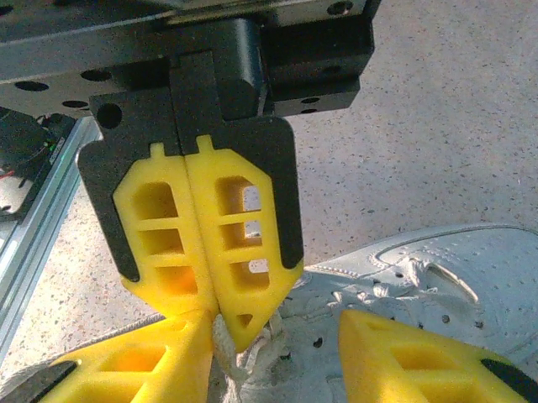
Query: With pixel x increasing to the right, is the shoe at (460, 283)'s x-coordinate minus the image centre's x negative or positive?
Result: positive
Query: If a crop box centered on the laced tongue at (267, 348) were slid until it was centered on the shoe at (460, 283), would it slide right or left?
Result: right
